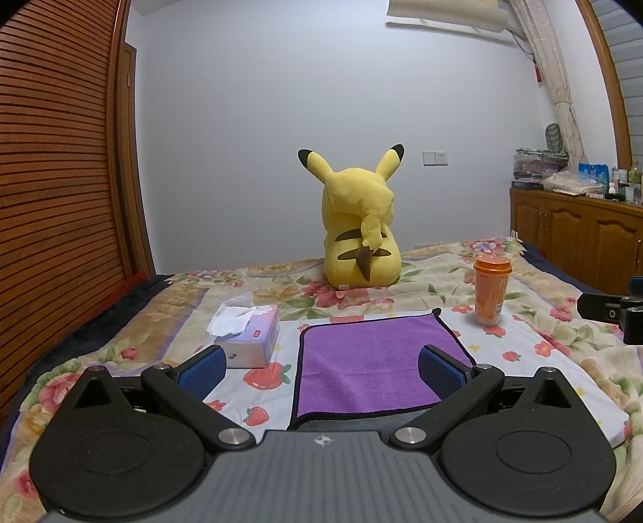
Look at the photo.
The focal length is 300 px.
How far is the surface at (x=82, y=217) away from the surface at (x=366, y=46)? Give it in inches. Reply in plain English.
My estimate is 71.8 inches.
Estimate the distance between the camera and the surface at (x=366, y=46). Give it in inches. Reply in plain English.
Looks like 57.9 inches.
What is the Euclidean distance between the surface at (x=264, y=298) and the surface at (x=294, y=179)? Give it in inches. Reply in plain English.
approx 42.6 inches
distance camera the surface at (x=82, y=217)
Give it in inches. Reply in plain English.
Looks like 24.8 inches.
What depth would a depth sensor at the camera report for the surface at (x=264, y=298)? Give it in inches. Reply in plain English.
That's 34.2 inches.
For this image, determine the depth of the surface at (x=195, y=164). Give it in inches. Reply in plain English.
Estimated at 65.8 inches.
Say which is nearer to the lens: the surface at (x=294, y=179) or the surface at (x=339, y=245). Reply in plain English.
The surface at (x=339, y=245) is the nearer one.
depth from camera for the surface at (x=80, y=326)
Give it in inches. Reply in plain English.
21.4 inches from the camera.
